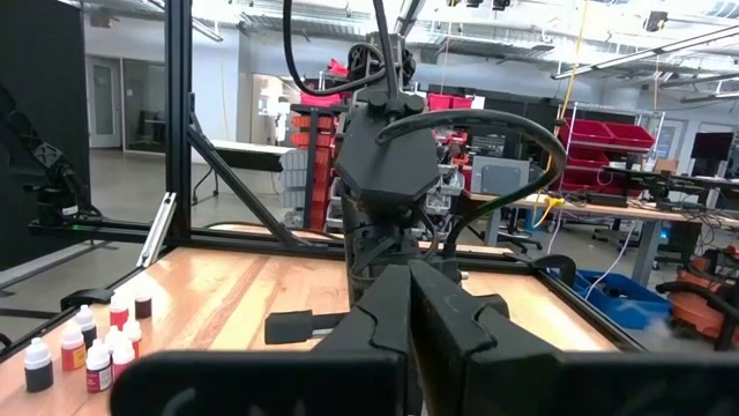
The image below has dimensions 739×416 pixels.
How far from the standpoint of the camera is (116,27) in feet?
14.736

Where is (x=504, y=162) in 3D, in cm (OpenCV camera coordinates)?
(80.0, -28.5, 226.3)

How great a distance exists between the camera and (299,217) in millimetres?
2783

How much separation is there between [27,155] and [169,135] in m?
0.235

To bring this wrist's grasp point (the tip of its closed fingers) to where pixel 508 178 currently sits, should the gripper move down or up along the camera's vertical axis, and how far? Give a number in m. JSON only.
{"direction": "up", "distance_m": 0.207}

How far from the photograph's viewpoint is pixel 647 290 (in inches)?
94.47

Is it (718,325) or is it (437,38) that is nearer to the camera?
(718,325)

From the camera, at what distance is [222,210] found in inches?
136.49

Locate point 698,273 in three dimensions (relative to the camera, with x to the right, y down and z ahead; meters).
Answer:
(2.032, 0.396, 2.313)

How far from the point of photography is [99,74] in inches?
176.76

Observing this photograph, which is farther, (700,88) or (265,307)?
(700,88)

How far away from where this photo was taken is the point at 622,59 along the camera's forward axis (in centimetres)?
469.5

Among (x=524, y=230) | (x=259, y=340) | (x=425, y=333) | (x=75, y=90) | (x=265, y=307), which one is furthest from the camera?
(x=524, y=230)

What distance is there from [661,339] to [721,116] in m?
4.210

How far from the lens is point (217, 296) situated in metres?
0.552

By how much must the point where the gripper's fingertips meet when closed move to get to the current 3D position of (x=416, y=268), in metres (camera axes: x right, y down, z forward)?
(0.001, -0.003, -0.010)

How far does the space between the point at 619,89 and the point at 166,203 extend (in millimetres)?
5832

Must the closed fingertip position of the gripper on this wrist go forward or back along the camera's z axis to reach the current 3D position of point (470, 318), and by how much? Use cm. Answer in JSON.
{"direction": "back", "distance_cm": 3.9}

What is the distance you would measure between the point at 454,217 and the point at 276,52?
3.639 meters

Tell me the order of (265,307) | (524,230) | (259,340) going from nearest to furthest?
(259,340) → (265,307) → (524,230)

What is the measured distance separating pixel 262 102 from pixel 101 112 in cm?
192.4

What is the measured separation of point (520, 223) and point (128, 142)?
473.8 cm

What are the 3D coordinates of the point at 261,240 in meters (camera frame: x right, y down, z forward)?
(-0.224, 0.064, 0.763)

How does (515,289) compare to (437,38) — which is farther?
(437,38)

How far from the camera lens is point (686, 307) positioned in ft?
7.480

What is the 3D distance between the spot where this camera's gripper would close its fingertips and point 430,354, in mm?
30

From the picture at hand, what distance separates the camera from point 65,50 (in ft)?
7.751
